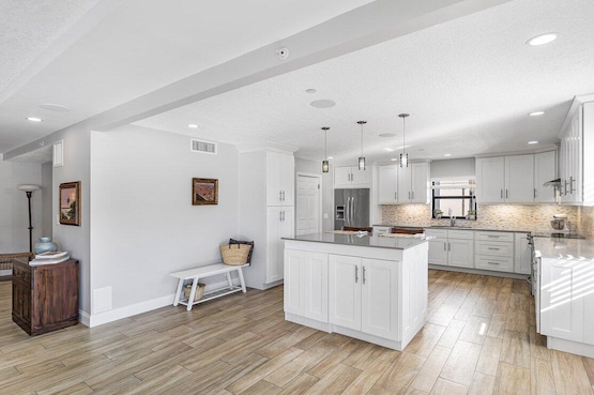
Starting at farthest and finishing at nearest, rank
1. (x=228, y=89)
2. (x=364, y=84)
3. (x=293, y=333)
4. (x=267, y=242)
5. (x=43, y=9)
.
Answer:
(x=267, y=242) > (x=293, y=333) > (x=364, y=84) > (x=228, y=89) > (x=43, y=9)

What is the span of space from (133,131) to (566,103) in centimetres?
484

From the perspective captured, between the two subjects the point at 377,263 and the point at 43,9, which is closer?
the point at 43,9

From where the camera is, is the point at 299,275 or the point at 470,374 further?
the point at 299,275

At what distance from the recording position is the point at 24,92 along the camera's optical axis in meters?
2.78

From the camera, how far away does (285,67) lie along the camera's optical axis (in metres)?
2.09

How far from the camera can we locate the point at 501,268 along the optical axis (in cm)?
639

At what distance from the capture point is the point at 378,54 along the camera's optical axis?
92.1 inches

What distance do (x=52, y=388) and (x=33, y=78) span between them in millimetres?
2394

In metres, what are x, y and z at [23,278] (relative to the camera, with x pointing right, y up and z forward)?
(-3.14, -0.93, 3.61)

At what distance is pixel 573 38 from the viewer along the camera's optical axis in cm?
217

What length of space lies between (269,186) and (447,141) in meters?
2.96

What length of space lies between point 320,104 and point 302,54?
58.4 inches

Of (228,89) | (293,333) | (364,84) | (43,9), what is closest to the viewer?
(43,9)

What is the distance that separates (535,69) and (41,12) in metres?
3.34

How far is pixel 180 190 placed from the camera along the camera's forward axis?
15.3 ft

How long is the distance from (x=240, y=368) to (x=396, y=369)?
1.33 metres

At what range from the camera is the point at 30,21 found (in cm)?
188

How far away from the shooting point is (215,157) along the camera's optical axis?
5.21 metres

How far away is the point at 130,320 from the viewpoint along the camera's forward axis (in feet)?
12.7

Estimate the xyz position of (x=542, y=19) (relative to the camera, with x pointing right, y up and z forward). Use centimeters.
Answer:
(136, 99, 195)

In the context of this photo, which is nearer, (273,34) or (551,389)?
(273,34)

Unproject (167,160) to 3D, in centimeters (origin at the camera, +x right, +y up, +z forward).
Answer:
(-178, 51, 448)
